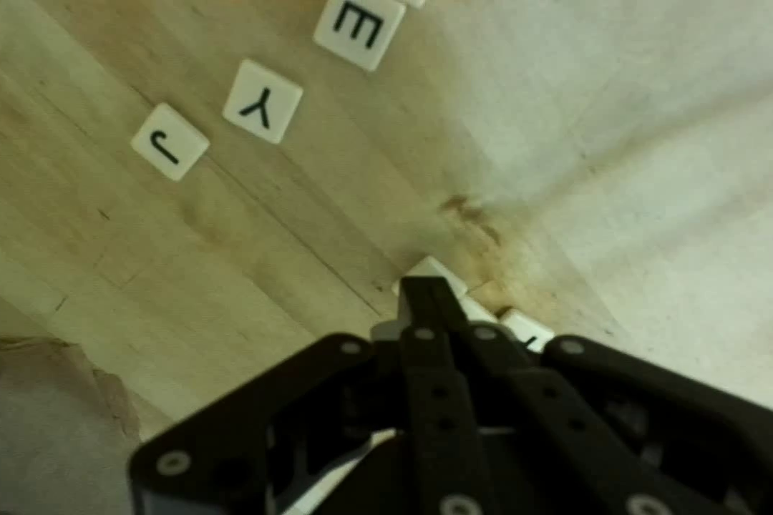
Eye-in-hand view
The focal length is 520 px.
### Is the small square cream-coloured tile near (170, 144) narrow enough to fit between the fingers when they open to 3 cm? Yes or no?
yes

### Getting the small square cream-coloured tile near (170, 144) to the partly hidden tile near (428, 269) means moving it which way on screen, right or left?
right

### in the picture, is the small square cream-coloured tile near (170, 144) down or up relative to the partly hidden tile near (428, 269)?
up

